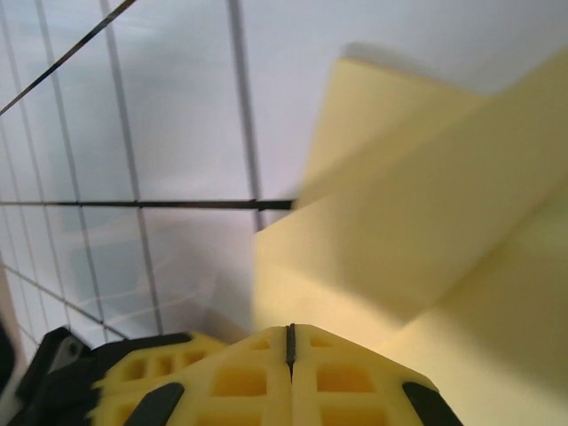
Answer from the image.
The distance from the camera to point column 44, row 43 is 25.3 cm.
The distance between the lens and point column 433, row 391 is 6.0 cm.
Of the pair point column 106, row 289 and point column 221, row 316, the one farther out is point column 106, row 289.
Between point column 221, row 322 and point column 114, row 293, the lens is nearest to point column 221, row 322.
